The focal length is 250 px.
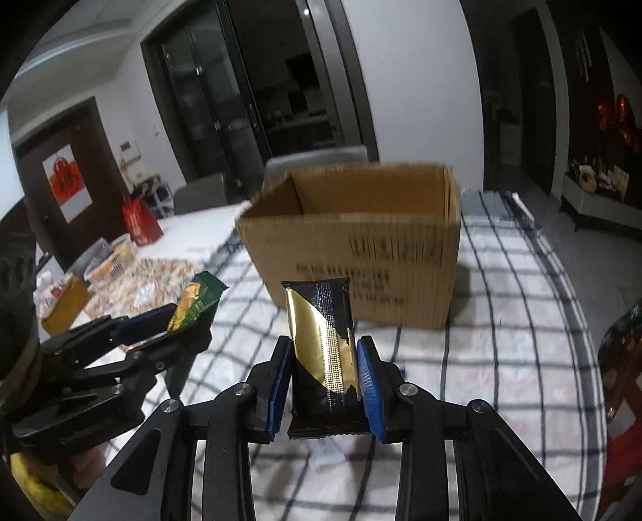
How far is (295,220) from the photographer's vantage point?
0.23 m

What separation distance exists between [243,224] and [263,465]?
25.8cm

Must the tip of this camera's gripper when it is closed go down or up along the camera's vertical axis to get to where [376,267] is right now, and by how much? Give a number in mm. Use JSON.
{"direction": "up", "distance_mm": 45}

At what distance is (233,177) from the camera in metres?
1.76

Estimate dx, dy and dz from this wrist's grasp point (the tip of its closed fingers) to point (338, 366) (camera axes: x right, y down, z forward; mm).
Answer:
(6, 6, -19)

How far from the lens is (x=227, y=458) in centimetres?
5.0

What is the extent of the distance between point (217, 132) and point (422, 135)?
1.43 m

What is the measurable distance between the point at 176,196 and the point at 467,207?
3.597ft

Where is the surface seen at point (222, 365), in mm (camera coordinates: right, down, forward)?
(-139, 121, 301)

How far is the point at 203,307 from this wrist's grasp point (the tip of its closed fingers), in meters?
0.07

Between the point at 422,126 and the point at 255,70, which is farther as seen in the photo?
the point at 255,70

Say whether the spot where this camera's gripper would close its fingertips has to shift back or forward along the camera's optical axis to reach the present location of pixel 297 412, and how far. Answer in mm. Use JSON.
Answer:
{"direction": "back", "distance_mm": 27}

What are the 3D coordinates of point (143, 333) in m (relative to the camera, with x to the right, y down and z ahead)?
(-0.130, 0.041, 0.139)

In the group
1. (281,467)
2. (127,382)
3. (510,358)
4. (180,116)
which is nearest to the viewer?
(127,382)

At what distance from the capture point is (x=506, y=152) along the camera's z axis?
2.23 metres

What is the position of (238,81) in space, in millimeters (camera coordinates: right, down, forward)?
(-562, -1270, 1173)

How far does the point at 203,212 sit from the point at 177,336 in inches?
34.82

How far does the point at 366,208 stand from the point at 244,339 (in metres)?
0.26

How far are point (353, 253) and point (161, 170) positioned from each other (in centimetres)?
233.7

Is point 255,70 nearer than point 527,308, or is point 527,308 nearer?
point 527,308

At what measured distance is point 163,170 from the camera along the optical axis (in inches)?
68.18

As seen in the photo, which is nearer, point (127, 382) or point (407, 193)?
point (127, 382)

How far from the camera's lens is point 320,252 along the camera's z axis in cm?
24.3

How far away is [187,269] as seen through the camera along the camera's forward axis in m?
0.53

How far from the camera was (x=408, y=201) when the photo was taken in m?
0.32

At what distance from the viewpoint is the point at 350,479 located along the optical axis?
0.17 metres

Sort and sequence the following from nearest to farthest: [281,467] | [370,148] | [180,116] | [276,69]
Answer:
1. [281,467]
2. [370,148]
3. [180,116]
4. [276,69]
